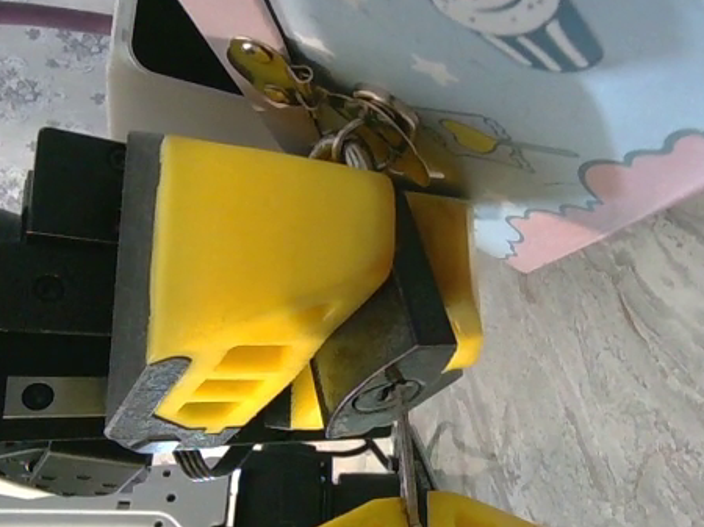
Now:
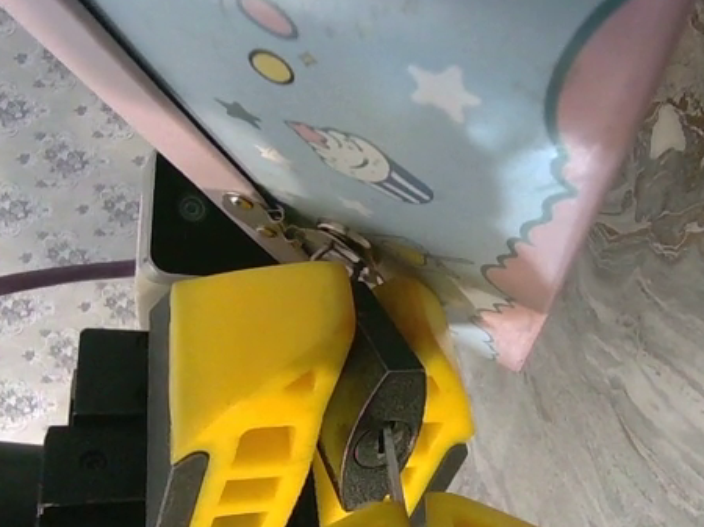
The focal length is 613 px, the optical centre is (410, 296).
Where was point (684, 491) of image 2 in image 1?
[690, 376]
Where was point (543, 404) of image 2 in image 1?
[529, 284]
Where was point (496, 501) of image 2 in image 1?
[460, 386]
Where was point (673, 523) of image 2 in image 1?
[669, 410]
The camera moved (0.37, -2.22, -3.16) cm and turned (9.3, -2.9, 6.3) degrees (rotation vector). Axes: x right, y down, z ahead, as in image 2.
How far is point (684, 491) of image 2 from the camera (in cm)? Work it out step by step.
Match in image 1: (690, 376)
Lens distortion: small
Corrected for the turn = (690, 376) rotated by (-9.3, 2.9, -6.3) degrees = (751, 448)
Parallax in x = 751 - 684 = 67 px
Pixels from centre = 751 - 410 = 341 px
Depth = (focal length × move right - pixels from centre × move ahead) / parallax = (613 × 0.37 - 341 × (-3.16)) / 67 = (226.81 - (-1077.56)) / 67 = 1304.37 / 67 = 19.5 cm
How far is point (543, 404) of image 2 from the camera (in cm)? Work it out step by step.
Match in image 1: (529, 284)
Lens distortion: small
Corrected for the turn = (529, 284) rotated by (-9.3, 2.9, -6.3) degrees = (566, 369)
Parallax in y = 369 - 404 = -35 px
Pixels from centre = 369 - 296 = 73 px
Depth = (focal length × move down - pixels from centre × move ahead) / parallax = (613 × (-2.22) - 73 × (-3.16)) / (-35) = (-1360.86 - (-230.68)) / (-35) = -1130.18 / (-35) = 32.3 cm
